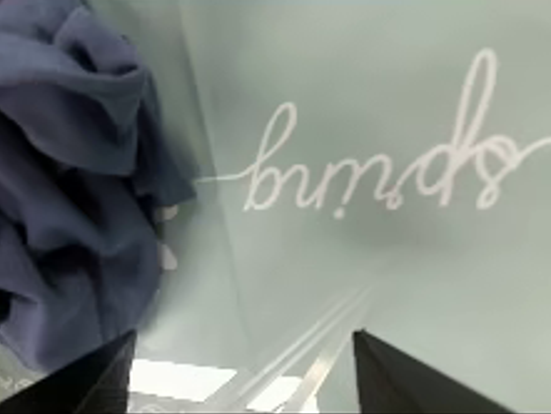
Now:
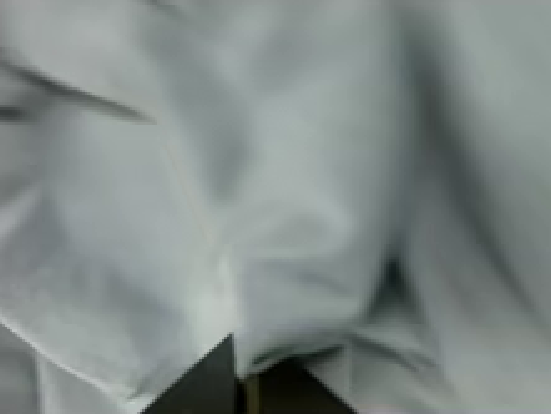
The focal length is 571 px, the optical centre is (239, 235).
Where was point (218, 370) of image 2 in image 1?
on the gripper
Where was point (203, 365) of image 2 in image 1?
on the gripper
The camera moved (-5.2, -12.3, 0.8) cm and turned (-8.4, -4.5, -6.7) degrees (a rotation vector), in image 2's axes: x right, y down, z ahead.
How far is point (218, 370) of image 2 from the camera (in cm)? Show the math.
Same point in image 1: it moves with the camera, so can't triangulate
Depth ~ 15.8 cm
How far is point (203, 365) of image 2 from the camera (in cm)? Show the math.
Same point in image 1: it moves with the camera, so can't triangulate
Depth ~ 16.1 cm
